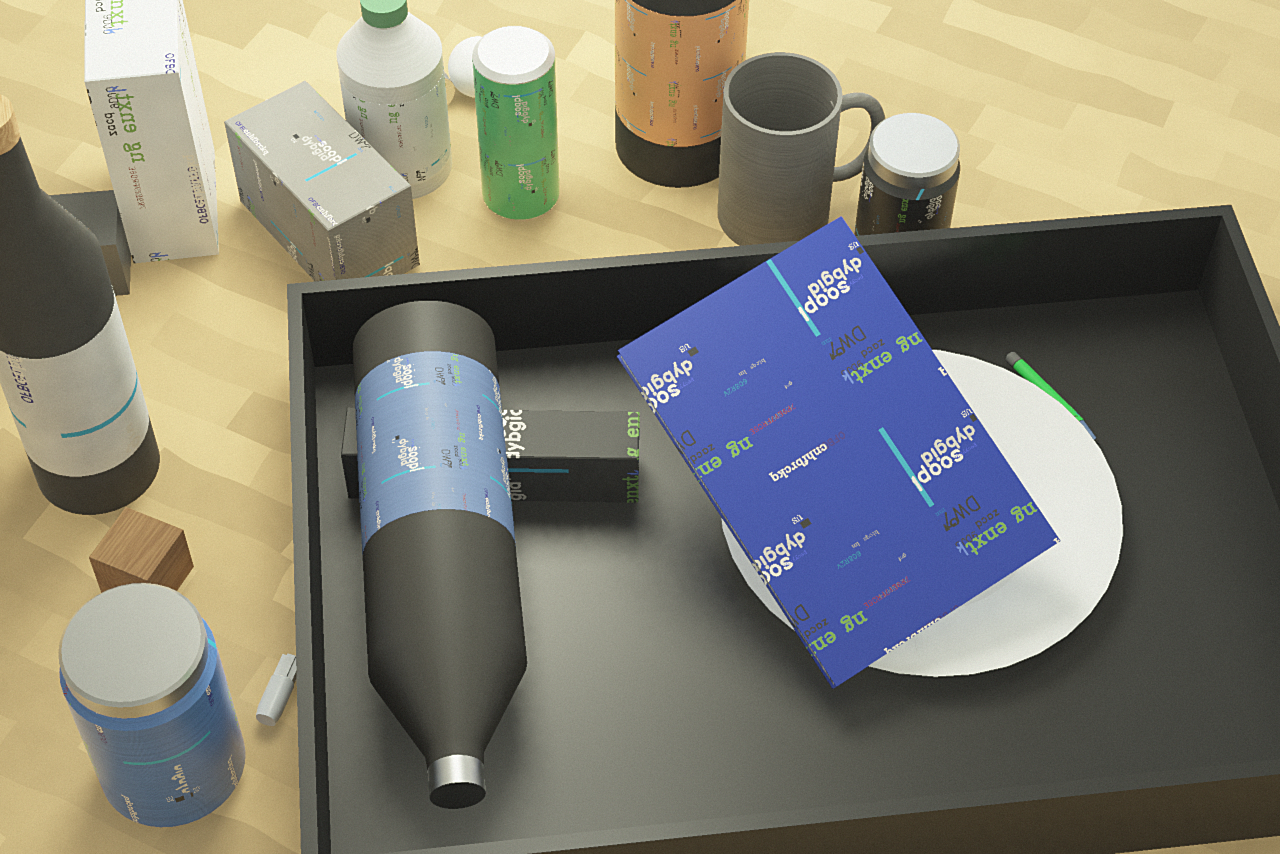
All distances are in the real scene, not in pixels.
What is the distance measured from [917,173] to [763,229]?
11.9 cm

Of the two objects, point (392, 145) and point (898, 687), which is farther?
point (392, 145)

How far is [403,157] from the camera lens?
1.428m

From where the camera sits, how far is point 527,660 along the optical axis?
1.234m

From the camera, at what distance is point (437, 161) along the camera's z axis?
144.9 centimetres

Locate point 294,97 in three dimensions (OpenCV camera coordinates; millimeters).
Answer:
(-229, -218, 1411)

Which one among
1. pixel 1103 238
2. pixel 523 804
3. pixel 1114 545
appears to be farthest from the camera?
pixel 1103 238

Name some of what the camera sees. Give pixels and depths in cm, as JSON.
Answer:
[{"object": "book", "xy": [837, 450], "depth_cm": 122.7}, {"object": "mug", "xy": [779, 165], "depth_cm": 136.4}]

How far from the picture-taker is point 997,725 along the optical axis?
3.969 feet

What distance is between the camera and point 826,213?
143.0 centimetres

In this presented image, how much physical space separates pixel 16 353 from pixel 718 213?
0.492 metres

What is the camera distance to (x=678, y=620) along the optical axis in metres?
1.251

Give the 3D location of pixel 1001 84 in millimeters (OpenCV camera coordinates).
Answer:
(260, -247, 1534)

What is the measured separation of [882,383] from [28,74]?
691mm

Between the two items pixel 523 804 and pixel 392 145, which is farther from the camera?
pixel 392 145

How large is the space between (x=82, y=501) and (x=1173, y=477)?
668 millimetres

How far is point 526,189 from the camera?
1421mm

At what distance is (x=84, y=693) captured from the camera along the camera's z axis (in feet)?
3.513
